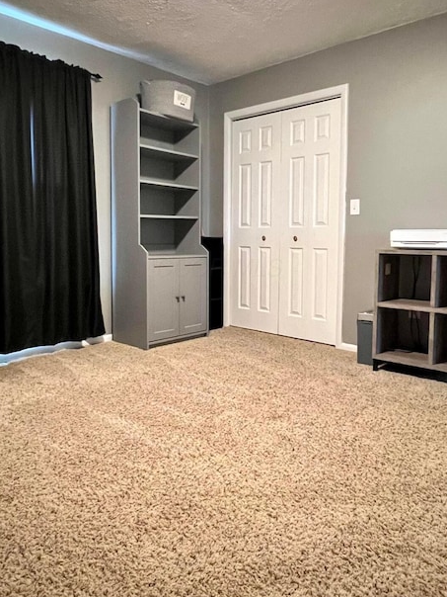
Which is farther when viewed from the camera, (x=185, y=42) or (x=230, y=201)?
(x=230, y=201)

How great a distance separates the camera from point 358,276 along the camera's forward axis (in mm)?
3484

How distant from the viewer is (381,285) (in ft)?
9.84

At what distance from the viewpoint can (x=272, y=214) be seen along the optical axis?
397 centimetres

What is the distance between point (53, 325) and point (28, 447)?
1520 millimetres

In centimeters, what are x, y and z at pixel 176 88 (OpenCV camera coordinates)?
(-39, -175, 352)

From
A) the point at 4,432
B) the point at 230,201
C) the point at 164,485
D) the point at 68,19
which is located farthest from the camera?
the point at 230,201

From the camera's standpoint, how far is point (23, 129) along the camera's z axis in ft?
9.71

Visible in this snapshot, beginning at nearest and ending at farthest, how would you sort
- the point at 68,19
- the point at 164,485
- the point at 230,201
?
the point at 164,485 → the point at 68,19 → the point at 230,201

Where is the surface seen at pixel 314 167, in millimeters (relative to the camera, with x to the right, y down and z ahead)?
(768, -1112, 3640)

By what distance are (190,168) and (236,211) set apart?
0.61 meters

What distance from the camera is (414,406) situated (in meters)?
2.36

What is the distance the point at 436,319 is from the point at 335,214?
47.5 inches

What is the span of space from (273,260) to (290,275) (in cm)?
23

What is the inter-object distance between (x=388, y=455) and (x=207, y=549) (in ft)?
2.94

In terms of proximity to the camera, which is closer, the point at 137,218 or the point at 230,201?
the point at 137,218

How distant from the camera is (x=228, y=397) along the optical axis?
2.45m

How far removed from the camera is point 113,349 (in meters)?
3.48

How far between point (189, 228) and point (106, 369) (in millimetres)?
1659

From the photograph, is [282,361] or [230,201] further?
[230,201]

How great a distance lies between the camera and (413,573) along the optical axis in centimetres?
121

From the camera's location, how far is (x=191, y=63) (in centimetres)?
378

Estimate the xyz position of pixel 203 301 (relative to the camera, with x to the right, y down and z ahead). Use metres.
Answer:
(-0.18, 0.02, 3.96)
